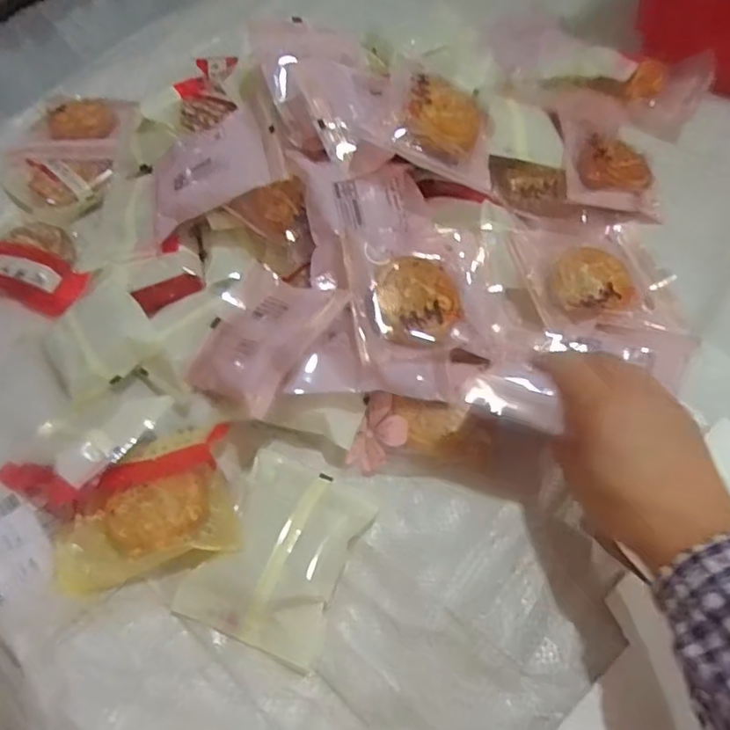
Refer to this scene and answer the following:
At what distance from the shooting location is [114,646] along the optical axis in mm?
382

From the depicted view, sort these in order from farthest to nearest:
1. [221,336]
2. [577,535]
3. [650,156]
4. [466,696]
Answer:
[650,156] → [221,336] → [577,535] → [466,696]

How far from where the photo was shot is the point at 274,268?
0.534 metres

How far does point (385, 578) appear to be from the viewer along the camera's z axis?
0.401 meters

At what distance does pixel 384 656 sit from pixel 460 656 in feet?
0.152

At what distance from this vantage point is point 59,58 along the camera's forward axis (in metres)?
1.064

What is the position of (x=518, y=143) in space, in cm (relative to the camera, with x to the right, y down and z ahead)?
(13.5, -19.4, 54.1)

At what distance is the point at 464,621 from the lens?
38.6cm

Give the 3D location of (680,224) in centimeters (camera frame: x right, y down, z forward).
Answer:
(28.3, -12.6, 55.2)

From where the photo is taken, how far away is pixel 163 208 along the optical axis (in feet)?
1.700

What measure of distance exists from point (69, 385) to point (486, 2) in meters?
0.643

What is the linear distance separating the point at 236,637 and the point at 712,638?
0.264 metres

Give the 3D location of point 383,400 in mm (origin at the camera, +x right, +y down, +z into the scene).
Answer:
(13, 26, 453)

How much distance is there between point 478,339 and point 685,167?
300 mm

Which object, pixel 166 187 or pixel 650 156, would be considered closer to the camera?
pixel 166 187

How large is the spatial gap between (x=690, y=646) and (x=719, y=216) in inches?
16.29

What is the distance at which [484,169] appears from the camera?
50.5 cm

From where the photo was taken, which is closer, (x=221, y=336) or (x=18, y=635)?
(x=18, y=635)

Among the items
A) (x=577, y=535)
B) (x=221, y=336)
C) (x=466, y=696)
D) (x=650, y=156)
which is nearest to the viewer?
(x=466, y=696)

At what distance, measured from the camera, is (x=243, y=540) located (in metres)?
0.393

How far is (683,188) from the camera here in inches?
22.53

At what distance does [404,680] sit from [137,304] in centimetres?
34.7

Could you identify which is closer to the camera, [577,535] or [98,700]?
[98,700]
